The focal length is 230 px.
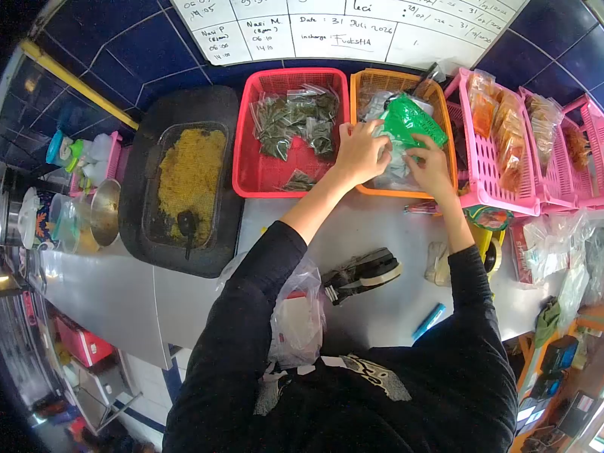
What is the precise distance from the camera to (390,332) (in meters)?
0.477

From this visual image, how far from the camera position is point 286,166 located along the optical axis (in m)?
0.514

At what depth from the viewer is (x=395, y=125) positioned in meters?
0.399

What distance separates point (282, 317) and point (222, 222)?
0.778 ft

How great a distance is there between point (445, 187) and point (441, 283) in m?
0.251

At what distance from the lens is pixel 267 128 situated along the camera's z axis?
489mm

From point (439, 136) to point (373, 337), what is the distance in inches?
18.49

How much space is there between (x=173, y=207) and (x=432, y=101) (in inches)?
26.05

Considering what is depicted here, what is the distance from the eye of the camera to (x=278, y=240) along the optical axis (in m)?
0.311

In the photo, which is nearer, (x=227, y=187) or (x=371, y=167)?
(x=371, y=167)

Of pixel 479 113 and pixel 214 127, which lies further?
pixel 214 127

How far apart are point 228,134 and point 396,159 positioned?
1.167ft

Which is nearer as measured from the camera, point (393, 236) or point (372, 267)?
point (372, 267)

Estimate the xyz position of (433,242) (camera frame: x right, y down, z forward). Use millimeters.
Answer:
(302, 39, 474)

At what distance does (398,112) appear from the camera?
1.303 ft

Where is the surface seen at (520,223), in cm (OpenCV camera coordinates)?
(61.2, -0.7, 44.0)

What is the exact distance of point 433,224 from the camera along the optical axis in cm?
48.5

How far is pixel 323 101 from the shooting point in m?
0.498

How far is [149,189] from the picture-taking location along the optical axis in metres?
0.470

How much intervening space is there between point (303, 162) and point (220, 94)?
10.15 inches

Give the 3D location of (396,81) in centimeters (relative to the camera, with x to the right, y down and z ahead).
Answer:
(21.2, -34.0, 43.4)
